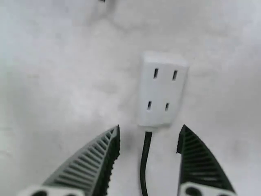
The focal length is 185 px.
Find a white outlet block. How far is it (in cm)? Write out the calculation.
Position in the image: (161, 90)
Edge pixels: (138, 87), (182, 93)
Size in the image = √((182 - 138)² + (93 - 87)²) = 44 px
Real size ≈ 3.1 cm
Distance = focal length · real size / size in the image = 185 · 3.1 / 44 = 13.0 cm
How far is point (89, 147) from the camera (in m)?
0.105
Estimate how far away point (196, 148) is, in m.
0.102
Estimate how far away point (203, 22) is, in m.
0.109
